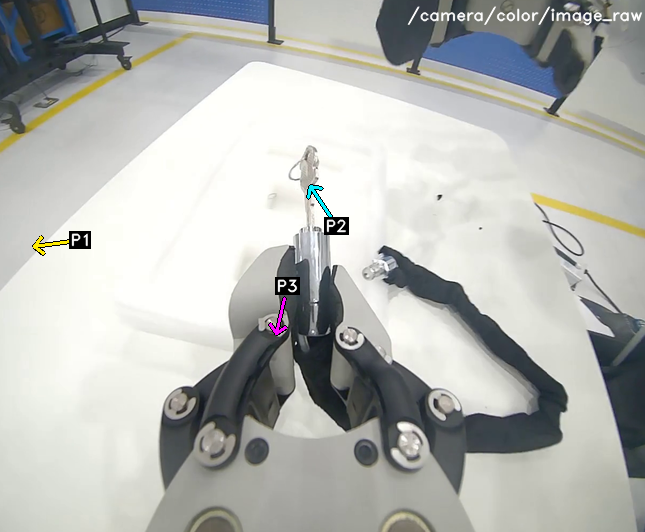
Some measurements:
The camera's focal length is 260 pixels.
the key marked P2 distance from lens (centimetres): 13
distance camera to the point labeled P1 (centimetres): 86
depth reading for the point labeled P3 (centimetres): 9
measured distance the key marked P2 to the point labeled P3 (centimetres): 8
